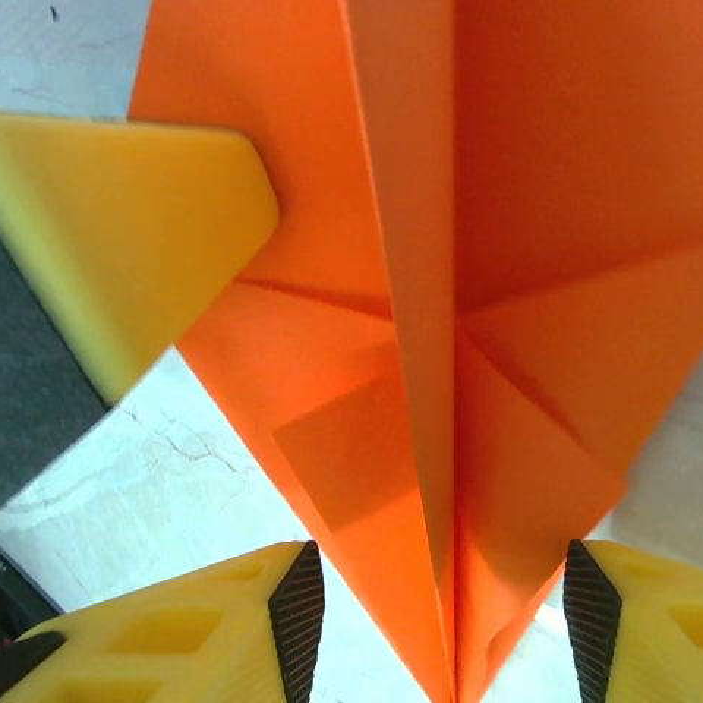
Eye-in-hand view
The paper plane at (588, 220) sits 59 mm from the gripper's fingertips.
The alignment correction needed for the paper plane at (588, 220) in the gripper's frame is 20 mm right and 54 mm up.
